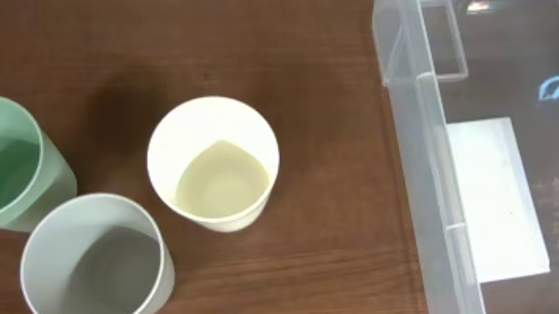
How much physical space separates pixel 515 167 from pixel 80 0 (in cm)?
37.9

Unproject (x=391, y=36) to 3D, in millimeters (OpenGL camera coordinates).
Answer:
(80, 84, -359)

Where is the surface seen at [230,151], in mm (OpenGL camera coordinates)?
(-35, 4, -373)

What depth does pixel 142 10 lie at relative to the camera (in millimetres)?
439

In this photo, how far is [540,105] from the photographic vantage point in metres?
0.403

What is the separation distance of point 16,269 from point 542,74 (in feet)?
1.417

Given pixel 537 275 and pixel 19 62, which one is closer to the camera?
pixel 537 275

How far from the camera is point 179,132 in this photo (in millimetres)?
327

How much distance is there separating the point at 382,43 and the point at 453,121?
84mm

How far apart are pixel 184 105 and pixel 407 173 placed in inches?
6.60

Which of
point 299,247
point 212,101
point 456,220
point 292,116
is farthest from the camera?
point 292,116

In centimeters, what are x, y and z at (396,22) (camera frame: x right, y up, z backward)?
(7.7, 8.8, -33.4)

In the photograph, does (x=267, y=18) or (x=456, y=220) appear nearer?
(x=456, y=220)

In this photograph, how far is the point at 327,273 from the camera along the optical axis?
362 mm

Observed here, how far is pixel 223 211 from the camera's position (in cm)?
37.0

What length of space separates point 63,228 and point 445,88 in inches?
11.68

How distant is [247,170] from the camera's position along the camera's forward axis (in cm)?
37.4

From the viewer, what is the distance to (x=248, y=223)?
0.359 m

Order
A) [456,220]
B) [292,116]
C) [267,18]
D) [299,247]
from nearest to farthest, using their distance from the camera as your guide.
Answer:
[456,220] < [299,247] < [292,116] < [267,18]

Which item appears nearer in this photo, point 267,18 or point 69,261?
point 69,261

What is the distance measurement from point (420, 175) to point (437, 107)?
0.094 m

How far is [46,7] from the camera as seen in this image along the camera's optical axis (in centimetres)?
44.0

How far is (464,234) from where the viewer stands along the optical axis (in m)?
0.235
